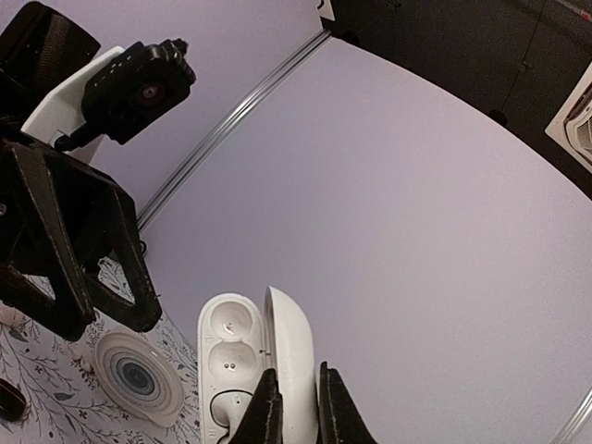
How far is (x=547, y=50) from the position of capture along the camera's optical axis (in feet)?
5.005

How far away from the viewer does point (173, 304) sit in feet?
2.501

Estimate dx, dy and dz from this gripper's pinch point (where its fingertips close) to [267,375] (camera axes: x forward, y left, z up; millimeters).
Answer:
(-13, 10, 9)

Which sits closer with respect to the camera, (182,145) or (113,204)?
(113,204)

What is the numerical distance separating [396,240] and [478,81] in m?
2.269

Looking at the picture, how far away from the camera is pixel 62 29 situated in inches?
5.19

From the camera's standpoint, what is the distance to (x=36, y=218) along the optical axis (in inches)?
3.43

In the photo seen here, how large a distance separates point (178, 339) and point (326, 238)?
0.435 meters

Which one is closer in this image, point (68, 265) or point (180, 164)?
point (68, 265)

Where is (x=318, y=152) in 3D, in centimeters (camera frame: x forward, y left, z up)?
(78.7, -5.5, 17.3)

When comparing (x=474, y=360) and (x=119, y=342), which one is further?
(x=474, y=360)

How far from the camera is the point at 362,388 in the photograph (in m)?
0.596

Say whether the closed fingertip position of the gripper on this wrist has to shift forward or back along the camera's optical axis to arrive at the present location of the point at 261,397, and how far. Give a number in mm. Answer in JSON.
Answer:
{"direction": "back", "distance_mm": 22}

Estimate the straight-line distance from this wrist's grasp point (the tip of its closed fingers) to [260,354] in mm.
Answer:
16

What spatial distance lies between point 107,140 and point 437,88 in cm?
85.0

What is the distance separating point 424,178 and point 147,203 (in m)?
0.749

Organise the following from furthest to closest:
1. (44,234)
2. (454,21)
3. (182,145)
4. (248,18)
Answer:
(454,21)
(182,145)
(248,18)
(44,234)

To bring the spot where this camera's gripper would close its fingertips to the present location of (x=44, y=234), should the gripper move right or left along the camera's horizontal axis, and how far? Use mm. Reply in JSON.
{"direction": "left", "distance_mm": 91}

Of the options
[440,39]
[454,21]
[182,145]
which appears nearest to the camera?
[182,145]

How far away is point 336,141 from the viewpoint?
78.5 centimetres

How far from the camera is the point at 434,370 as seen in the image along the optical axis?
1.866ft

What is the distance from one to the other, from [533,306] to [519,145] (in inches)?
15.62

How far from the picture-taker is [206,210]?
0.819m

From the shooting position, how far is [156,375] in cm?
49.9

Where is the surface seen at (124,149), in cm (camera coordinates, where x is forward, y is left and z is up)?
(67.8, 42.1, 17.3)

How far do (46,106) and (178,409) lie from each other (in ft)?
1.708

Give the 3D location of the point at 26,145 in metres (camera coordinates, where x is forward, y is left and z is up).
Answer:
(0.106, 0.125, 0.035)
